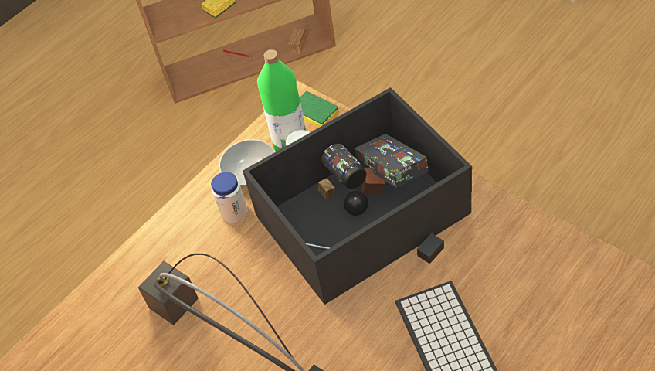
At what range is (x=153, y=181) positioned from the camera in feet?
10.485

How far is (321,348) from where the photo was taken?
1872 millimetres

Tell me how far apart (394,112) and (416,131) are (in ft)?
0.297

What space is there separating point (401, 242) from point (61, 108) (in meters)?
1.988

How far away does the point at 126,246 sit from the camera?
2095 mm

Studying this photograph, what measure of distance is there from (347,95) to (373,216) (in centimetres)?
134.4

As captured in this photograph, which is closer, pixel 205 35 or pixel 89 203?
pixel 89 203

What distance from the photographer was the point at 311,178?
83.27 inches

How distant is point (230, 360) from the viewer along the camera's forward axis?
1.880m

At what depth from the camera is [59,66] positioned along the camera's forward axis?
3.631 meters

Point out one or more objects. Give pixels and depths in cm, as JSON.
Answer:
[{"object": "jar", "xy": [229, 197], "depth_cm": 202.0}]

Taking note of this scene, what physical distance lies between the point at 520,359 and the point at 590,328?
160 millimetres

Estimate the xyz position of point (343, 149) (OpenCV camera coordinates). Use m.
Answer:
(0.036, -0.081, 2.029)

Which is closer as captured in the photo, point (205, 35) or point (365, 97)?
point (365, 97)

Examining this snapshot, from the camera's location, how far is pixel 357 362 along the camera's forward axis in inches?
72.54

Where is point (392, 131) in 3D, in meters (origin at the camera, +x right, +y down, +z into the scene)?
(0.159, -0.130, 2.177)

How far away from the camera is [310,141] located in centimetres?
202.2
